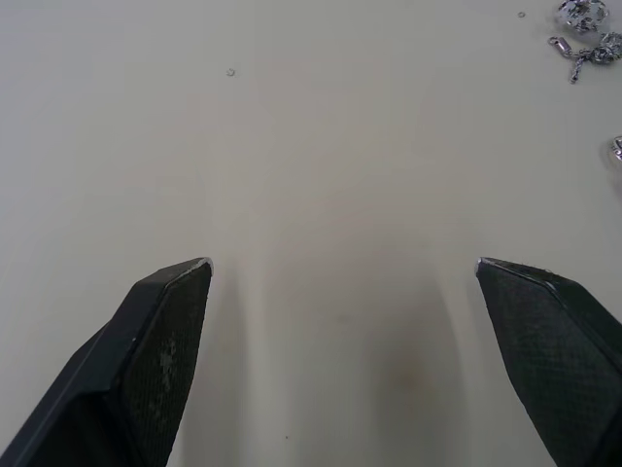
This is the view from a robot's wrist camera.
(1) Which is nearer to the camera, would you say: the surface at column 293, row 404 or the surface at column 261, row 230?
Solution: The surface at column 293, row 404, it seems.
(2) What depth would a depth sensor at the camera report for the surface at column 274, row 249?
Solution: Somewhere near 124 millimeters.
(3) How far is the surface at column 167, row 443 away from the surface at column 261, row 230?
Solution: 71 millimeters or so.
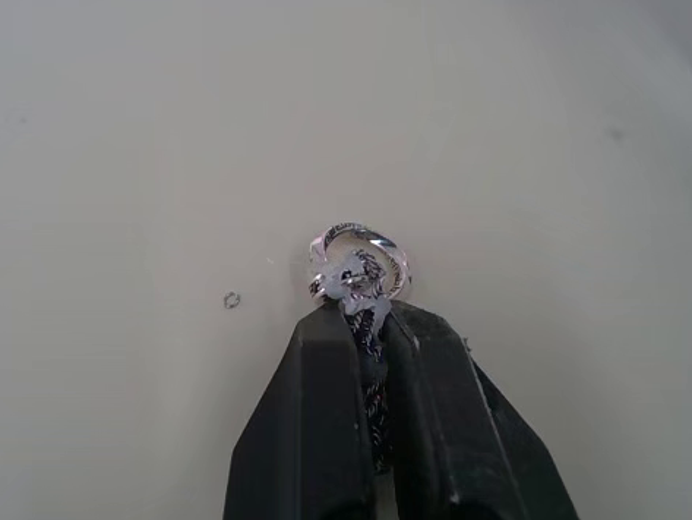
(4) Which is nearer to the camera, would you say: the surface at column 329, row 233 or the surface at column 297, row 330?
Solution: The surface at column 297, row 330, it seems.
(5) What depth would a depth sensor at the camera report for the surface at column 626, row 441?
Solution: Somewhere near 100 millimeters.
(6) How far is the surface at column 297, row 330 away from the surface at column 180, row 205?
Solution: 55 millimeters or so.
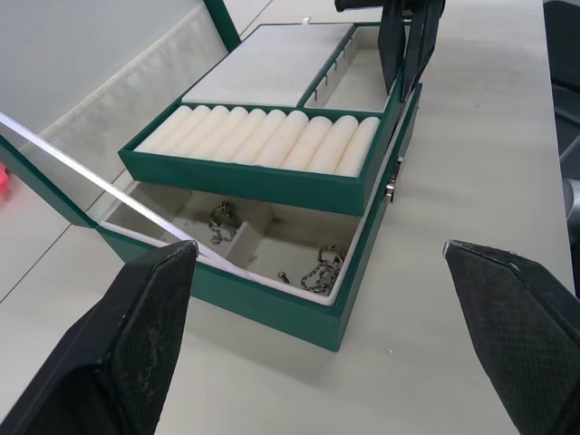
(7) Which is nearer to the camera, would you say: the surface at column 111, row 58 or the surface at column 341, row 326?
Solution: The surface at column 341, row 326, it seems.
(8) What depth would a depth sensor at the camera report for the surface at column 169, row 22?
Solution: Somewhere near 297 millimeters.
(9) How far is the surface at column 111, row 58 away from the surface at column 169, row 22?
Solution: 70 millimeters or so.
